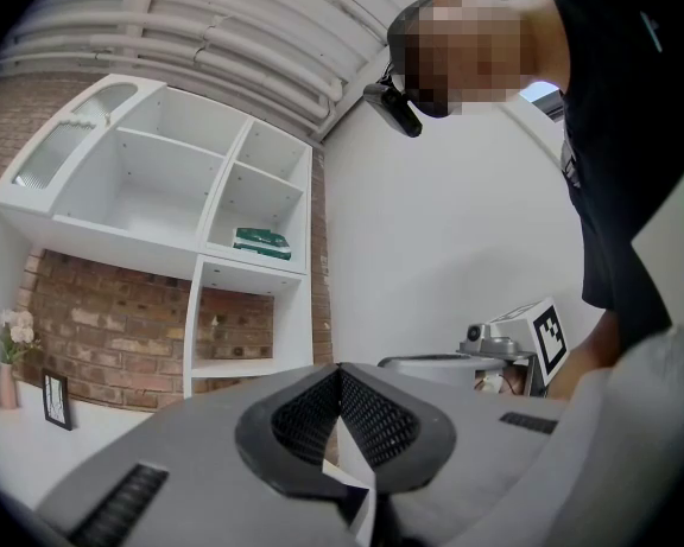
How far is the point at column 491, row 163 from where the picture was taken? In mm, please. No need to be exact. 446 millimeters from the camera.
depth of the point at column 481, row 281
In mm, please. No need to be exact. Its depth is about 449 millimeters.
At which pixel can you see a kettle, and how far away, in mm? I don't see a kettle.
With the green packet at column 261, row 243 as zero, what's the depth of the point at column 321, row 231? In mm, please. No need to be exact. My estimate is 606 millimeters.
